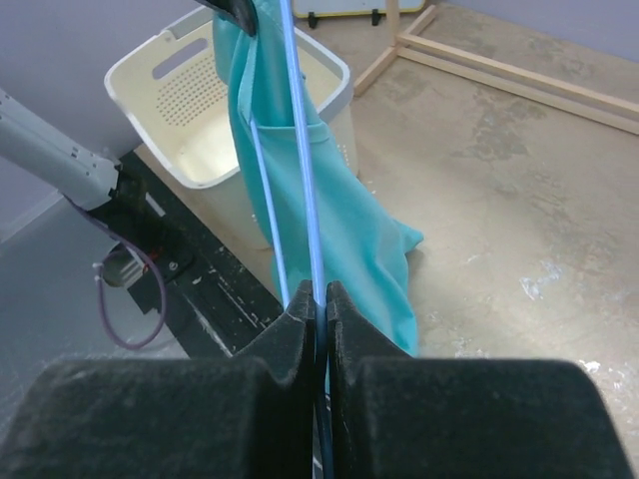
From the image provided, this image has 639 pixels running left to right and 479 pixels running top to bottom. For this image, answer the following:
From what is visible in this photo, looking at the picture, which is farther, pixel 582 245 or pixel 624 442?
pixel 582 245

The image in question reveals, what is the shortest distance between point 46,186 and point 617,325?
0.991m

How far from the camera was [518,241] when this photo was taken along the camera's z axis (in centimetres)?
54.6

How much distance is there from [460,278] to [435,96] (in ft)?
1.189

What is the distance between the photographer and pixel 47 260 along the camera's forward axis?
0.717 metres

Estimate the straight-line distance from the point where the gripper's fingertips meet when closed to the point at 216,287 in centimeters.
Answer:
49.6

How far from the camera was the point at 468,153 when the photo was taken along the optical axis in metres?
0.637

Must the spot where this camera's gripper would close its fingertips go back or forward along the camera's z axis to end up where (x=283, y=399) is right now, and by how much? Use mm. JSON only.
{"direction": "back", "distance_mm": 102}

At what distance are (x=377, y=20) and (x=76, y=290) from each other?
2.654ft

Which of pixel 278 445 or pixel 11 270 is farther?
pixel 11 270

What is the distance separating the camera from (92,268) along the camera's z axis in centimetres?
68.3

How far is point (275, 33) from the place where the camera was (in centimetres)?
23.4

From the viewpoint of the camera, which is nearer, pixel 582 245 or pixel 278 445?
pixel 278 445

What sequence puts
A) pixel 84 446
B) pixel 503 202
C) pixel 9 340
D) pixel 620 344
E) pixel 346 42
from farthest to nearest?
pixel 346 42, pixel 9 340, pixel 503 202, pixel 620 344, pixel 84 446

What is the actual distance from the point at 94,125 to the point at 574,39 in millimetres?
932

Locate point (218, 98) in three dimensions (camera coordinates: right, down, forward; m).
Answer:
(-0.216, -0.293, 0.779)

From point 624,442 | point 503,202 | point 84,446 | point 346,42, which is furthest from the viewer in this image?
point 346,42

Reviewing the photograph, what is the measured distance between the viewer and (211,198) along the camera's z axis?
48.3 cm

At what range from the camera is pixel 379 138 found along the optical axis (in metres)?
0.693

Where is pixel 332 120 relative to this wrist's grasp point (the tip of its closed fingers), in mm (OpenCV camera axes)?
(10, -176, 354)

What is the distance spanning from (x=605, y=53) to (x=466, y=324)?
56.1 centimetres

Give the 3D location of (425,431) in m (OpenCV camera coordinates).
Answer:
(0.008, 0.015, 0.030)

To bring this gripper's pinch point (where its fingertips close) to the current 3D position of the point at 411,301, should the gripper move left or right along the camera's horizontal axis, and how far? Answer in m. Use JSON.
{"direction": "right", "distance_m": 0.119}

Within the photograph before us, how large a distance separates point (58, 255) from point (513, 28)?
0.971 meters

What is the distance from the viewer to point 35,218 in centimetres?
78.1

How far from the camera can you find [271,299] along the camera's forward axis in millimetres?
589

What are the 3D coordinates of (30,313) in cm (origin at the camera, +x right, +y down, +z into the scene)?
(-50.8, 11.9, 66.5)
